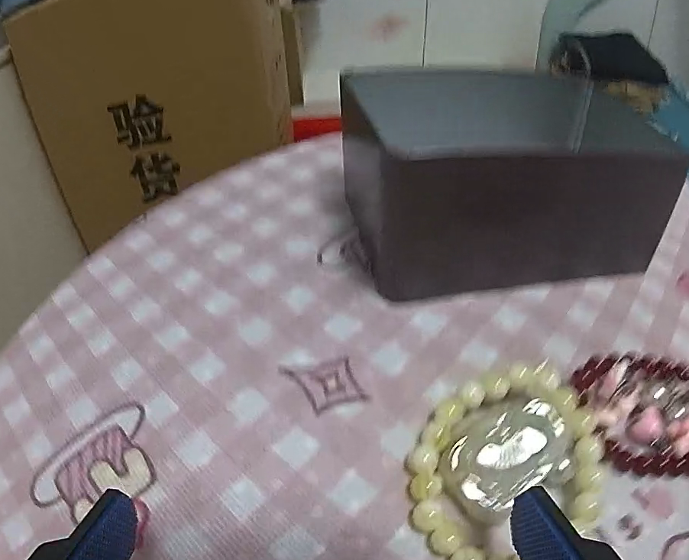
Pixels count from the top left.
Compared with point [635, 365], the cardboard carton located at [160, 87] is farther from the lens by 22.3 in.
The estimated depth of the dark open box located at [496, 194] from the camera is 6.4 in.
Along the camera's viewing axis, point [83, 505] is 5.1 in out.
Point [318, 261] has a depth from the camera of 8.5 in.
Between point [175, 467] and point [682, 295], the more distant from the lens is point [682, 295].
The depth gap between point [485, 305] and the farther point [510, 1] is 41.7 in.
